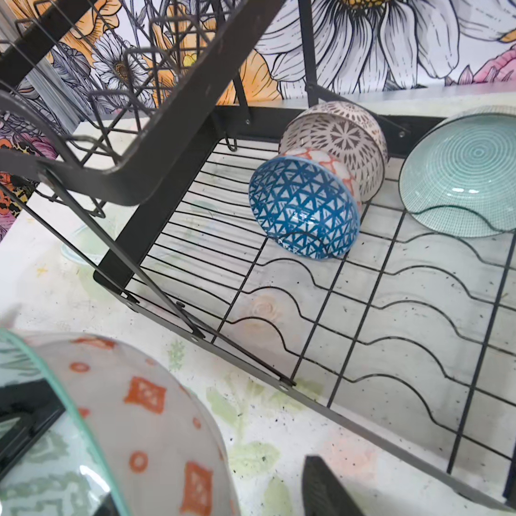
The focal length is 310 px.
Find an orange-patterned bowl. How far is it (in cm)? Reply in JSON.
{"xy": [325, 162], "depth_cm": 26.2}
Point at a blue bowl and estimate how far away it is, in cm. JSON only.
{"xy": [303, 207], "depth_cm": 35.3}
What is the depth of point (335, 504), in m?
0.073
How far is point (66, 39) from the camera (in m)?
0.580
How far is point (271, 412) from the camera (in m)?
0.302
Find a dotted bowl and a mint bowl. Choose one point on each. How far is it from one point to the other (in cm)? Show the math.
Dotted bowl: pixel (345, 135), depth ≈ 27.8 cm
Mint bowl: pixel (480, 169), depth ≈ 28.1 cm
Difference in the image plane ≈ 12.5 cm
Depth difference = 28.1 - 27.8 = 0.3 cm
Distance = √(difference in the image plane² + depth difference²) = √(12.5² + 0.3²) = 12.5 cm
